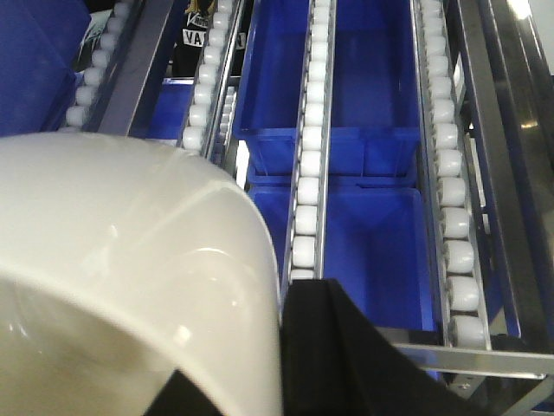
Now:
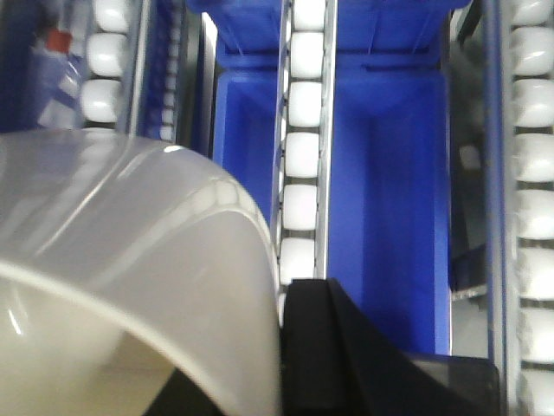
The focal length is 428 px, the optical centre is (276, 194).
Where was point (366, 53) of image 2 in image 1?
[359, 175]
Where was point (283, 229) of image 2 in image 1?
[293, 238]
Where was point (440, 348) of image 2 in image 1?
hidden
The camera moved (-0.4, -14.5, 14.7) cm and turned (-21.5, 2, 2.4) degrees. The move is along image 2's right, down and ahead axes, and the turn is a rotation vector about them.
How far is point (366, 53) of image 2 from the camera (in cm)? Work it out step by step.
Same point in image 1: (359, 175)
Lens distortion: small
Without the rotation = (359, 175) rotated by (21.5, -2, -2.4) degrees = (346, 0)
Parallax in y = 0 - 53 = -53 px
Pixels from centre = 0 - 194 = -194 px
Depth = (focal length × move down - pixels from centre × move ahead) / parallax = (428 × (-14.5) - (-194) × 14.7) / (-53) = (-6206 - (-2851.8)) / (-53) = -3354.2 / (-53) = 63.3 cm
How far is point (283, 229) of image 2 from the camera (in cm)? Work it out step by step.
Same point in image 1: (293, 238)
Lens distortion: small
Without the rotation = (293, 238) rotated by (21.5, -2, -2.4) degrees = (277, 74)
Parallax in y = 74 - 229 = -155 px
Pixels from centre = 74 - 194 = -120 px
Depth = (focal length × move down - pixels from centre × move ahead) / parallax = (428 × (-14.5) - (-120) × 14.7) / (-155) = (-6206 - (-1764)) / (-155) = -4442 / (-155) = 28.7 cm
